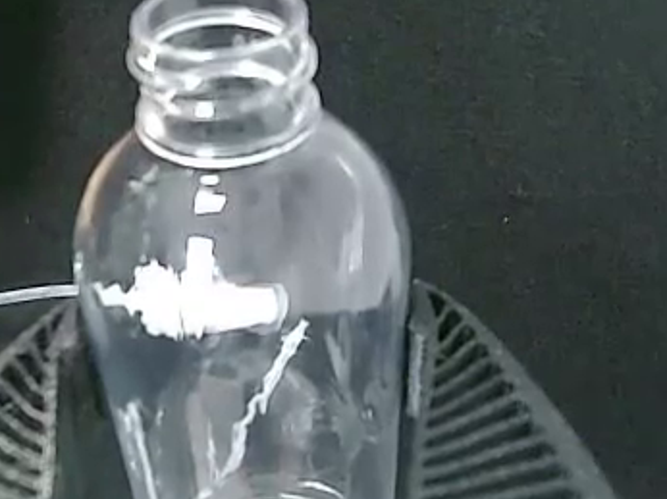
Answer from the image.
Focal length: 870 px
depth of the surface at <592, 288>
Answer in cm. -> About 28.8 cm
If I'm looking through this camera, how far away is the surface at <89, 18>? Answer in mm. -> About 290 mm
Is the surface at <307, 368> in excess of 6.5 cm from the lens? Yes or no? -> Yes
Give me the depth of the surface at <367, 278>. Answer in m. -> About 0.119 m
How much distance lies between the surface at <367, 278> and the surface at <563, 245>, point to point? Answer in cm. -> About 18.7 cm
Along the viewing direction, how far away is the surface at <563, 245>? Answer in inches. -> About 11.5 in
